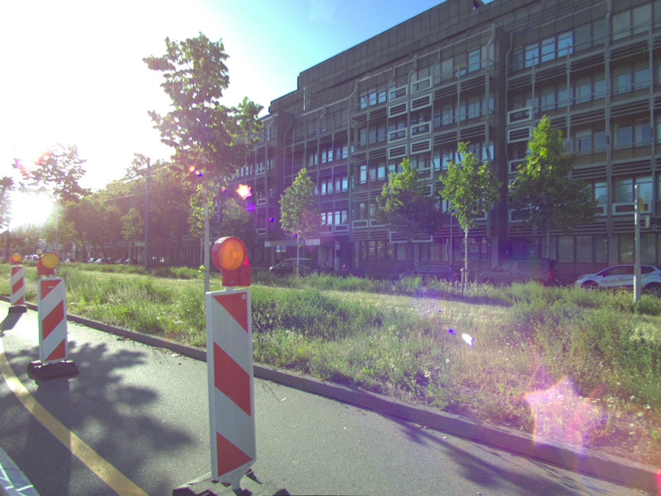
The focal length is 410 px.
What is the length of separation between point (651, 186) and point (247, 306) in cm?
3248

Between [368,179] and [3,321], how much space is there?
37.6 meters

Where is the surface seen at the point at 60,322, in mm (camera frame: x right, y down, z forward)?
(-6095, 1639, 9154)

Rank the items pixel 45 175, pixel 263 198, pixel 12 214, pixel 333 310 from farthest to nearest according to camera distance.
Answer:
pixel 263 198
pixel 12 214
pixel 45 175
pixel 333 310

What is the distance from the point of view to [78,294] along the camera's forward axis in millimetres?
12820

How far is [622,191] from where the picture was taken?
3064 cm

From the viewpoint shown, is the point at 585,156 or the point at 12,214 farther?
the point at 585,156

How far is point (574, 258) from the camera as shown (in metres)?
32.6

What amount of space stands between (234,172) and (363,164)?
37231 mm

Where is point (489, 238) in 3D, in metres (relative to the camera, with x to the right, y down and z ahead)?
(12.80, -0.76, 33.53)

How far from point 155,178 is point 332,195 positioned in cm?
2784

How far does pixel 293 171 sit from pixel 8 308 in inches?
1847

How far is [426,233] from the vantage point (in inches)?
1482

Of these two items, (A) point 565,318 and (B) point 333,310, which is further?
(B) point 333,310

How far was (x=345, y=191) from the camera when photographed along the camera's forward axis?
49726 millimetres

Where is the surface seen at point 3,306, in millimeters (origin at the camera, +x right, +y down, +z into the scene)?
(-9961, 1722, 12273)

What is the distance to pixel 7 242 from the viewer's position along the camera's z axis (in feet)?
247

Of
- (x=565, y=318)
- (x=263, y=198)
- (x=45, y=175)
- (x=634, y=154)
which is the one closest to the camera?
(x=565, y=318)

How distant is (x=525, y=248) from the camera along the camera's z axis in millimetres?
35112

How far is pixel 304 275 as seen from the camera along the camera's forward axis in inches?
1090

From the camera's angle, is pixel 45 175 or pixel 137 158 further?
pixel 137 158

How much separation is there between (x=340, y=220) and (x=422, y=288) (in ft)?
107

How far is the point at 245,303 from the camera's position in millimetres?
8568
